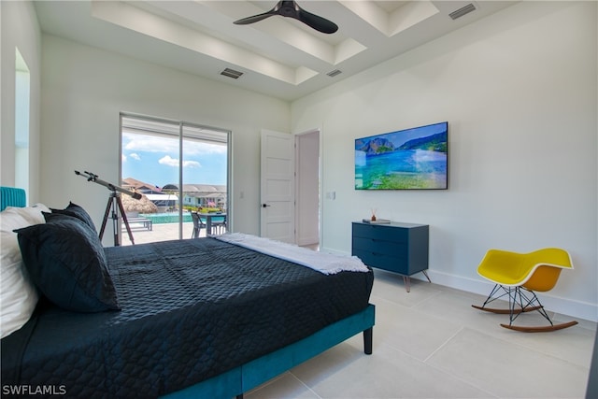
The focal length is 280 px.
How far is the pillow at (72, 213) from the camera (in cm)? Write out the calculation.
Edges: (50, 209), (96, 229)
Real size ≈ 36.9 cm
Size in pixels = √((96 − 50)² + (229 − 209)²) = 50 px
Distance = focal length × real size ÷ size in pixels = 280 × 36.9 ÷ 50 = 206.6 cm
